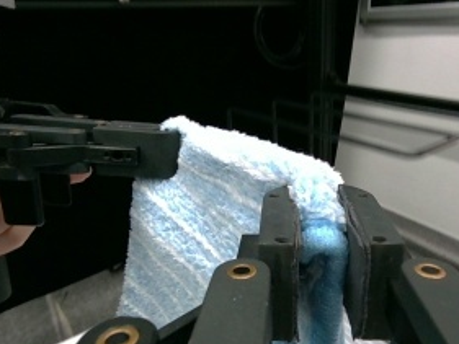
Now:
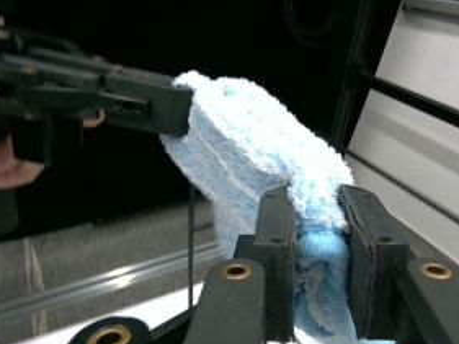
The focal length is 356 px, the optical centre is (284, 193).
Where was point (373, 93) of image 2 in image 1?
[349, 99]
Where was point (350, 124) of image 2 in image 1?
[334, 133]
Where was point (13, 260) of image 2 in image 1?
[40, 317]
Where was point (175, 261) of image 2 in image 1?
hidden
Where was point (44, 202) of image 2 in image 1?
[62, 256]
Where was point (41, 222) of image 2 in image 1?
[61, 276]
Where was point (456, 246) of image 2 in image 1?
[457, 226]
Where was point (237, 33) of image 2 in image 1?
[217, 69]
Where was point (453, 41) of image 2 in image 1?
[410, 41]
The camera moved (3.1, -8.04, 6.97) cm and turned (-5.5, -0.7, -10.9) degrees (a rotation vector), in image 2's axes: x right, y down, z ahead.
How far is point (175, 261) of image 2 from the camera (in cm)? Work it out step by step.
Match in image 1: hidden, so can't triangulate
Estimated depth ≈ 139.8 cm
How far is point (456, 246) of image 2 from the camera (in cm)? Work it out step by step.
Match in image 1: (457, 226)
Lens distortion: small
Corrected for the turn = (457, 226) rotated by (5.5, 0.7, 10.9) degrees = (455, 224)
Parallax in y = 224 − 246 = -22 px
Pixels from centre = 224 − 193 = 31 px
Depth = (focal length × move down − pixels from centre × move ahead) ÷ parallax = (356 × (-8.04) − 31 × 6.97) ÷ (-22) = (-2862.24 − 216.07) ÷ (-22) = -3078.31 ÷ (-22) = 139.9 cm
